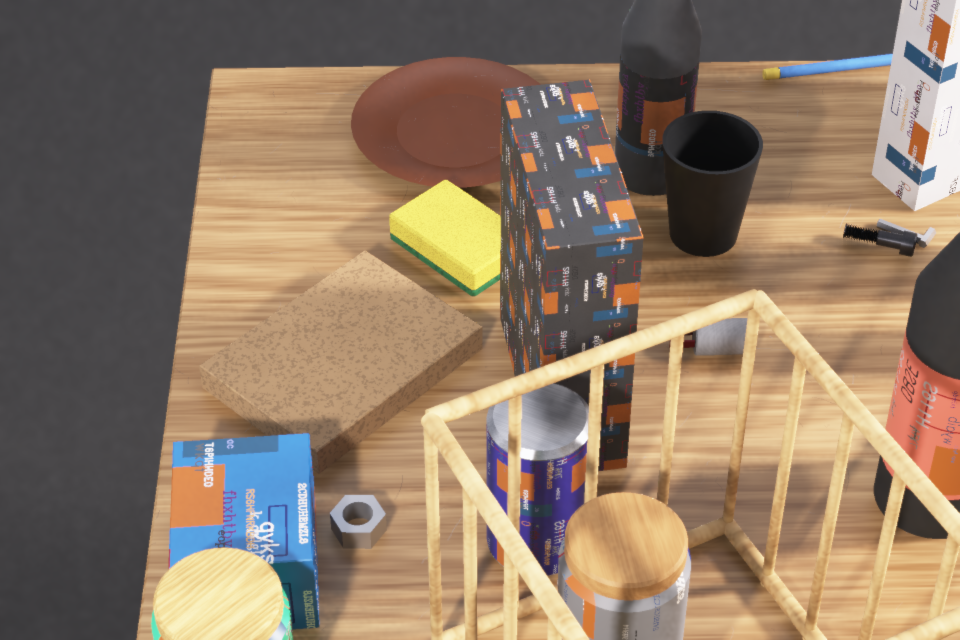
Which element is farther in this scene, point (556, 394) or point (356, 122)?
point (356, 122)

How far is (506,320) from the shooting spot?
1425 millimetres

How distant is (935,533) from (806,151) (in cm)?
40.3

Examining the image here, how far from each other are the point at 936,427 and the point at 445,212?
1.432 ft

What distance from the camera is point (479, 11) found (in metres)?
3.277

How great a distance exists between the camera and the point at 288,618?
1165 mm

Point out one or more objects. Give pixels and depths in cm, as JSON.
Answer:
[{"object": "hex key", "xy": [900, 230], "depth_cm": 151.8}, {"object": "plug", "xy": [718, 338], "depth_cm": 141.6}]

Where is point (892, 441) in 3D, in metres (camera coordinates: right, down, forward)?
(0.224, 0.066, 1.076)

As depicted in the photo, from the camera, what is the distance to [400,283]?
1452 mm

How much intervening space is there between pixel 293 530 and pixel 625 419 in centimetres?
24.0

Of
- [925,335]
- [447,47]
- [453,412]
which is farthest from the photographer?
[447,47]

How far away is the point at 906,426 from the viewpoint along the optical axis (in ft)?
4.131

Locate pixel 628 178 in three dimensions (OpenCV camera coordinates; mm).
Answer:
(117, -111, 1556)

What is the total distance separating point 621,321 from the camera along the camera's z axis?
1.254m

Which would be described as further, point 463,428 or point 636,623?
point 463,428

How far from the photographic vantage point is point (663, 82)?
1.480m

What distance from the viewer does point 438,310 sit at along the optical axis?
143.2cm

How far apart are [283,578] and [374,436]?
0.181 meters
